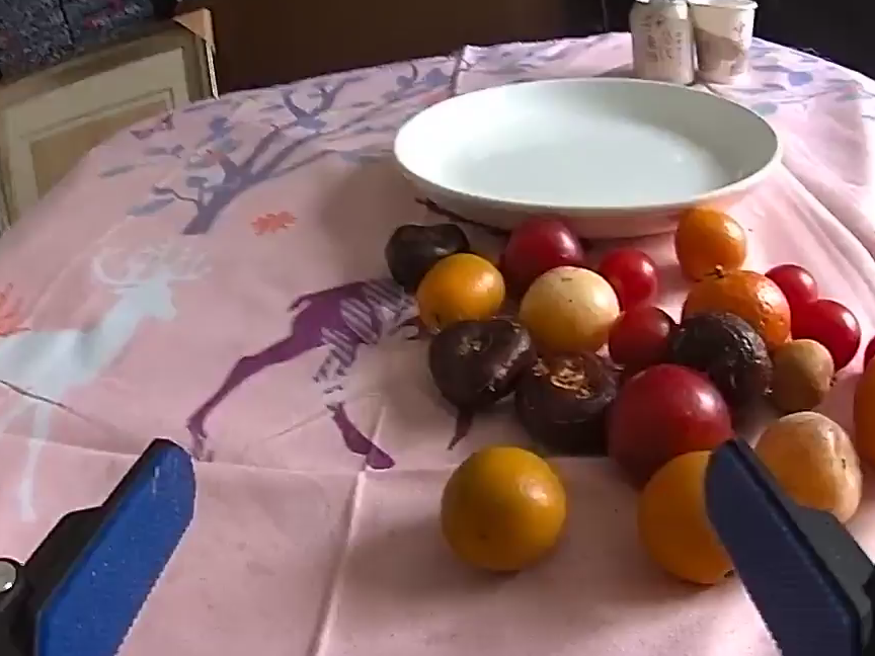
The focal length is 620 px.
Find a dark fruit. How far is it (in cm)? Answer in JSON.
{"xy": [476, 357], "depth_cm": 23.6}
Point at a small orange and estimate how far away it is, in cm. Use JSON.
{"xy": [712, 239], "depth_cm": 27.9}
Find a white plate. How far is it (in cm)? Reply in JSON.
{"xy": [611, 156], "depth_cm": 42.6}
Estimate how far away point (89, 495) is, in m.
0.213
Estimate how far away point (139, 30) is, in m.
1.256
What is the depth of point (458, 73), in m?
0.680
